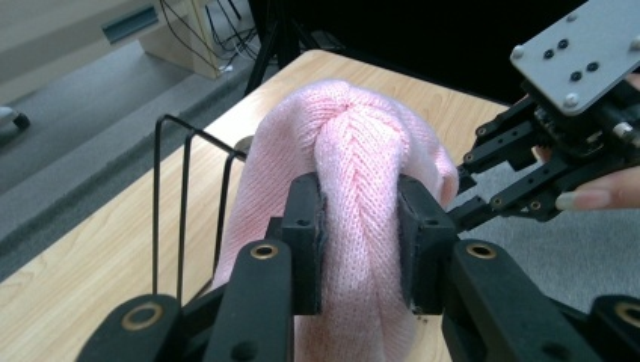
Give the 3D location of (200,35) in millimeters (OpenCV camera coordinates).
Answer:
(-536, -648, 1449)

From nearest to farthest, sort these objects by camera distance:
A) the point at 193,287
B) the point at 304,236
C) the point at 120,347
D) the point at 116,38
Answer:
the point at 120,347
the point at 304,236
the point at 193,287
the point at 116,38

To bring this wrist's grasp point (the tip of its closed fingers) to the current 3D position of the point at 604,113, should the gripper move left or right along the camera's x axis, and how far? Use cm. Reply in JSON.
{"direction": "right", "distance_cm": 13.6}

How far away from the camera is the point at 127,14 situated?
1169 mm

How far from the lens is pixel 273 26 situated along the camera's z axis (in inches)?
51.76

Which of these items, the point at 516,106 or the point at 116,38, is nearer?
the point at 516,106

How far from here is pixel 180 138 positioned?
4.353 ft

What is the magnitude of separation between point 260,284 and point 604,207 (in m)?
0.215

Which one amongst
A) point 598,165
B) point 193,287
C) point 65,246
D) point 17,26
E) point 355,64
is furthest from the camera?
point 17,26

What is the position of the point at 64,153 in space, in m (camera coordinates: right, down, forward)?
(-1.023, -0.112, 1.295)

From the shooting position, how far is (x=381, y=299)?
82 mm

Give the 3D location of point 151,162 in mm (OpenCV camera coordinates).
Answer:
(-644, -72, 1245)

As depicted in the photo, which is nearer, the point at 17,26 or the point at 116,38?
the point at 17,26

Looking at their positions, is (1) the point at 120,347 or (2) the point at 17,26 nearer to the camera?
(1) the point at 120,347

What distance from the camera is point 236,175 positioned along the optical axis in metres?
0.393

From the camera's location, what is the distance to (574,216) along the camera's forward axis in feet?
1.083

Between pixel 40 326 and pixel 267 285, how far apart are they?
0.351m

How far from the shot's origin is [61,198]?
1.148 meters

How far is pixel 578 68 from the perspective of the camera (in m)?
0.158

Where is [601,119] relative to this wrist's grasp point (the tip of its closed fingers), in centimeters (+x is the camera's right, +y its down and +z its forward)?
(13.7, -3.9, 5.6)

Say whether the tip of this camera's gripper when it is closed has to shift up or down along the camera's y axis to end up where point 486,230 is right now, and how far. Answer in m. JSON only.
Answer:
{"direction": "down", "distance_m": 0.042}

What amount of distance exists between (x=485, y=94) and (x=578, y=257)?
1.123 m

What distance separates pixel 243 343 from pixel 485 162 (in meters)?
0.237

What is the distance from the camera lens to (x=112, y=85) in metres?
1.591

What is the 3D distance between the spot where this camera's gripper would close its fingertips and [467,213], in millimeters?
157

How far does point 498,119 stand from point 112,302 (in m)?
0.364

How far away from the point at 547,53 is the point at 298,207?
0.167 metres
